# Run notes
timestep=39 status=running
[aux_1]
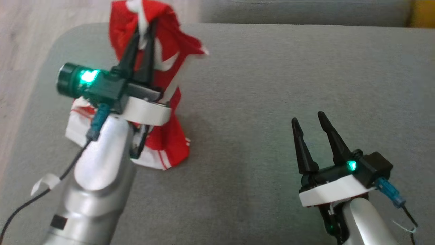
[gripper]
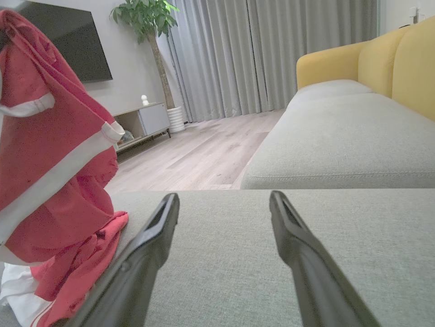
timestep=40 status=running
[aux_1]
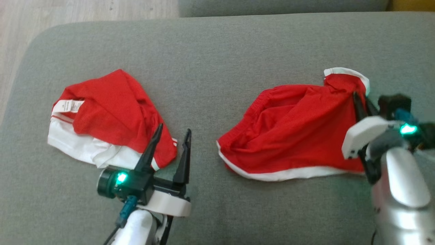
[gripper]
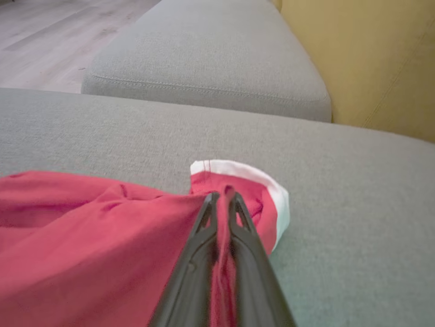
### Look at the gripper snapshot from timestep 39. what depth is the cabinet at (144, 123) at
2.72 meters

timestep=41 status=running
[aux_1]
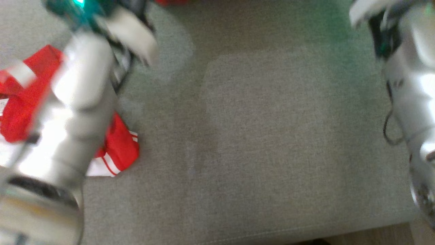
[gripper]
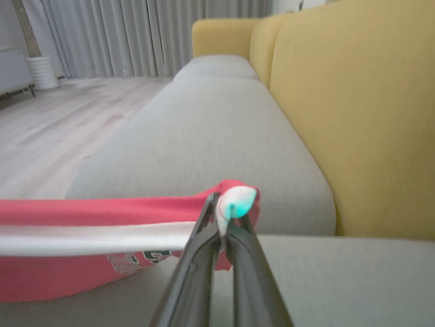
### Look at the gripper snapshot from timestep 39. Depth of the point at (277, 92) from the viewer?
3.47 meters

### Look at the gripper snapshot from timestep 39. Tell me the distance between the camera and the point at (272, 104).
3.57 meters

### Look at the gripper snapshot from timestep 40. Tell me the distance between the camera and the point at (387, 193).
0.23 meters

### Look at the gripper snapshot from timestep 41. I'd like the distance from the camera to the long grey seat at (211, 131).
0.62 meters

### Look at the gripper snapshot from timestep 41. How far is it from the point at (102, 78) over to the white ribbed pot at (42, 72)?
0.76 meters

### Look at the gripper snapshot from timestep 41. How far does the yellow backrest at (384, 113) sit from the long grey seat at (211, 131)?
0.39 meters

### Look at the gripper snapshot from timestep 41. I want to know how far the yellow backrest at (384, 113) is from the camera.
0.36 meters

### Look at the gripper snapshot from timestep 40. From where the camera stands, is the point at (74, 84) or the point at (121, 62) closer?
the point at (121, 62)

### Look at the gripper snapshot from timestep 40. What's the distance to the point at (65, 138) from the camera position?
0.24 meters

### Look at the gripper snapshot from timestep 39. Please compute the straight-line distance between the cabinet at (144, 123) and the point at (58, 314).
2.68 meters

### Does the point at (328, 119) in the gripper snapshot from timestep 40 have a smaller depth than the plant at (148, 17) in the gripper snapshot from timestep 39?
yes

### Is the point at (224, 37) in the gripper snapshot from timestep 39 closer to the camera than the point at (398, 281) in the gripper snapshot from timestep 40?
no

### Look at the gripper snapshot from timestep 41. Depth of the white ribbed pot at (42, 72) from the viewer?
2.58 meters

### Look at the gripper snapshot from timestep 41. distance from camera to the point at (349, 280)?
0.24 meters

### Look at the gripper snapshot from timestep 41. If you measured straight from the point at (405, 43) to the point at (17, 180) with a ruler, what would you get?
1.50 meters

